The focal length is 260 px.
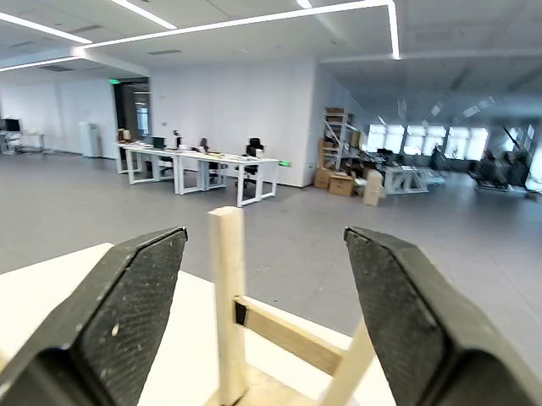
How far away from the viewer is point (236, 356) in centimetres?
26.4

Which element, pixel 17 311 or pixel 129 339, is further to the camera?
pixel 17 311

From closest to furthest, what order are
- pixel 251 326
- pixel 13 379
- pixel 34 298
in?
pixel 13 379 < pixel 251 326 < pixel 34 298

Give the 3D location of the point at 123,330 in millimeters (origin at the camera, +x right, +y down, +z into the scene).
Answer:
(-35, 27, 63)

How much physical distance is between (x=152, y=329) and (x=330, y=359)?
0.557 feet

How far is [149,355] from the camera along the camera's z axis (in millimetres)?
75

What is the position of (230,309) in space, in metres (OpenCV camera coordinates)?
(-0.034, 0.085, 0.241)

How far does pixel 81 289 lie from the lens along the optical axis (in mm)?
60

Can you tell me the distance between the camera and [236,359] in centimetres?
26.6

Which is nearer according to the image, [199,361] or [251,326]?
[251,326]

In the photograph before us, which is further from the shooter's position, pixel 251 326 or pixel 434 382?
pixel 251 326

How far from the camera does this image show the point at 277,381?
32.0 centimetres

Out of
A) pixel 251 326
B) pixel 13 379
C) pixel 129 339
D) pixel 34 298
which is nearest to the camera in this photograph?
pixel 13 379

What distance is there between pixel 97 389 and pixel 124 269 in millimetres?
26

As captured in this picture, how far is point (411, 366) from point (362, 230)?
0.043 metres

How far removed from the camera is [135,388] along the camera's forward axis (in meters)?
0.067

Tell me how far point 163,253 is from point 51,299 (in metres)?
0.512

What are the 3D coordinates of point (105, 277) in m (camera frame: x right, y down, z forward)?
(-0.039, 0.014, 0.062)

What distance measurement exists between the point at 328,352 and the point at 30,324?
1.482 feet

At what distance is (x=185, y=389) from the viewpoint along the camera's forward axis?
0.304 meters

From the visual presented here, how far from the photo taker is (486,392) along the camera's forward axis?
0.046 m

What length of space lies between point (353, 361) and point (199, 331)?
0.268 m

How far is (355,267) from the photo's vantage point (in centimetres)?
9.3
